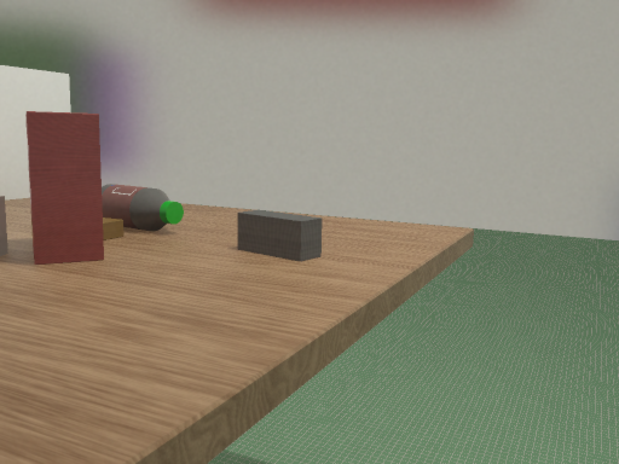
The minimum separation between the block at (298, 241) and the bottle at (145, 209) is 5 inches.
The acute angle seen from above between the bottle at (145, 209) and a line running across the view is 36 degrees.
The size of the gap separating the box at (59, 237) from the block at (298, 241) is 6 inches.
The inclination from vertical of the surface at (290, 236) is 0 degrees.
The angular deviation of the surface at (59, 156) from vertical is 0 degrees.
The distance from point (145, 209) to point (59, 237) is 7 inches.
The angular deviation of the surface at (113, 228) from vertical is 1 degree.
